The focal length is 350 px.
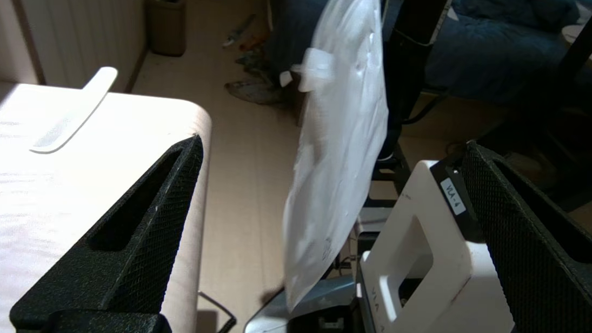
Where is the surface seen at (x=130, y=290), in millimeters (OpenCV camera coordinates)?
(-36, 27, 76)

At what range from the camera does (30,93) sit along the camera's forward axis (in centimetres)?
39.6

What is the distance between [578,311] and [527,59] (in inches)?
76.02

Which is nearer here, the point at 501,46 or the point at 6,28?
the point at 6,28

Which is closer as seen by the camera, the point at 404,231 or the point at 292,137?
the point at 404,231

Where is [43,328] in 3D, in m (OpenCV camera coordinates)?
(-0.044, 0.028, 0.062)

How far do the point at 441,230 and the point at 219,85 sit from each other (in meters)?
1.729

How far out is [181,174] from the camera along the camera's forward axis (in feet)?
0.345

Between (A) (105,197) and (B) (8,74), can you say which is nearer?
(A) (105,197)

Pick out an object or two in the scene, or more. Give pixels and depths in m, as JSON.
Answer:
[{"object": "comb", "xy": [75, 111], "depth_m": 0.387}]

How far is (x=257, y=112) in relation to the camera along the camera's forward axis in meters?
1.791

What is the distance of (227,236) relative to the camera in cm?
122.9

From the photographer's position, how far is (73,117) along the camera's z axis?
1.241 ft

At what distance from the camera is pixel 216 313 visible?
1029mm

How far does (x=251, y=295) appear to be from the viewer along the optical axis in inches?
43.10

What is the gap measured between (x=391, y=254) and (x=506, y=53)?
1548 millimetres

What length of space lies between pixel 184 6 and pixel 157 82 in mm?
470

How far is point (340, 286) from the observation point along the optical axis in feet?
2.883
